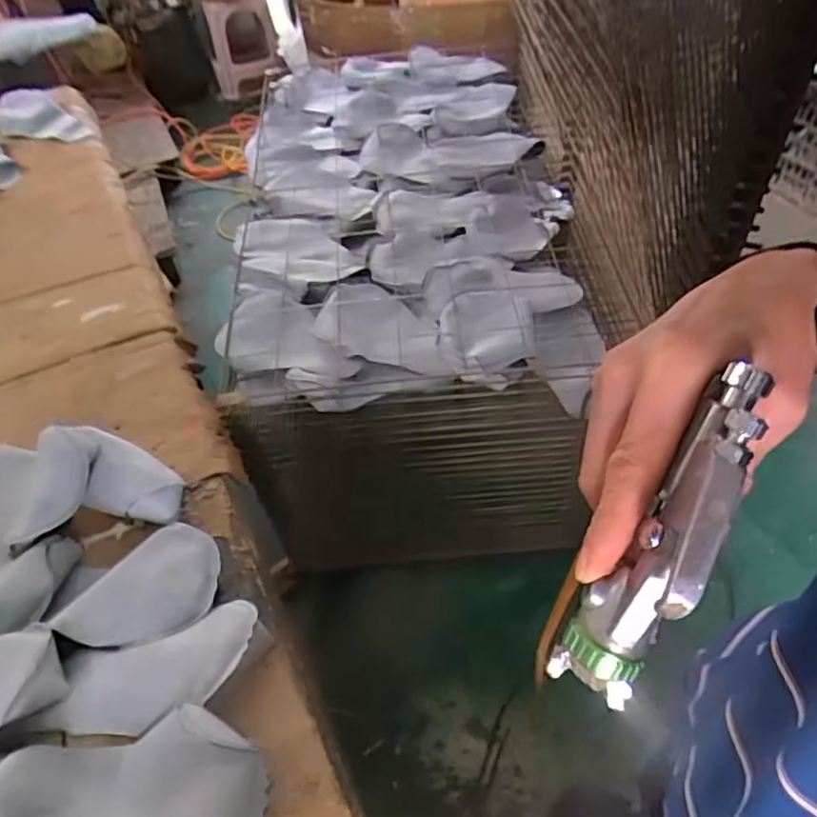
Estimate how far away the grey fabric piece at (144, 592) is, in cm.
74.8
